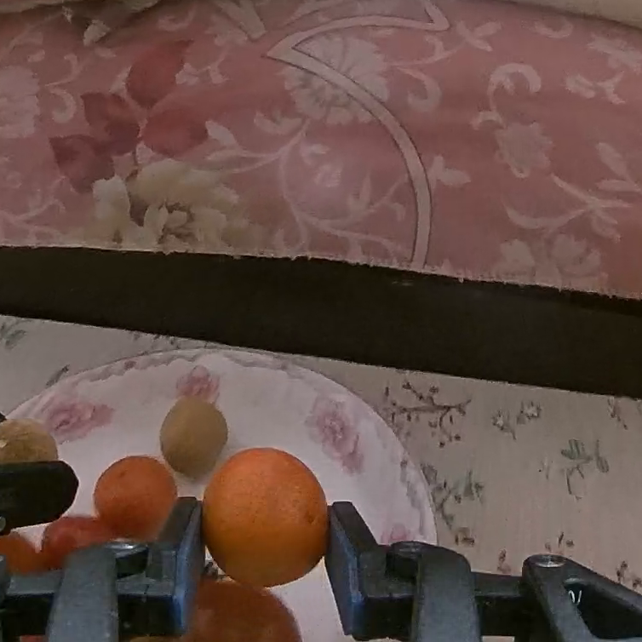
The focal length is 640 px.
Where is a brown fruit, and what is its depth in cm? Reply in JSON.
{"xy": [193, 432], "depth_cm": 24.5}
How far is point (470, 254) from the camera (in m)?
0.25
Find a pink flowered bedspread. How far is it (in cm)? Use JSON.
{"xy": [434, 132], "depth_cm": 23.5}
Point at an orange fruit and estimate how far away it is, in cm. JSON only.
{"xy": [264, 513], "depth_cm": 13.1}
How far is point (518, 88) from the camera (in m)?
0.22
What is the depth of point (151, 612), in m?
0.10
